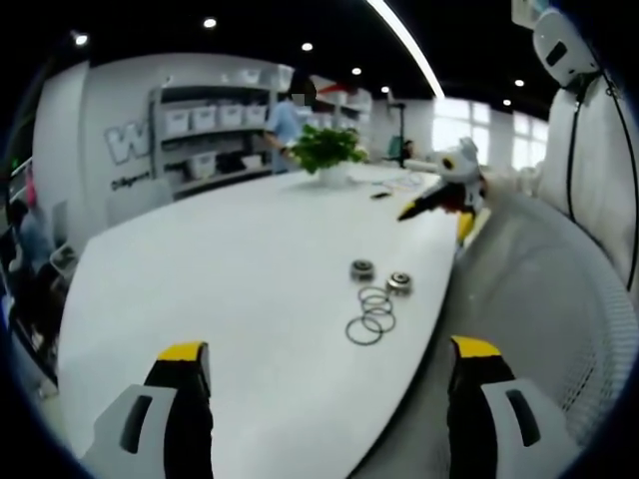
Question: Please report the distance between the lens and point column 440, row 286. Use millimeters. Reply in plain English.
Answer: About 310 mm from the camera.

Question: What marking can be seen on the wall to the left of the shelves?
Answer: A large W-shaped logo with lettering below it

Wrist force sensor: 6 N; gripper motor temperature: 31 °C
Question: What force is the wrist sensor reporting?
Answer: The wrist force sensor is reporting 6 N.

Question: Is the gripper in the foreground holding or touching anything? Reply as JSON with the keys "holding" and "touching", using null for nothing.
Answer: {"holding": null, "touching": null}

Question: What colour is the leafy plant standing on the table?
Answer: Green

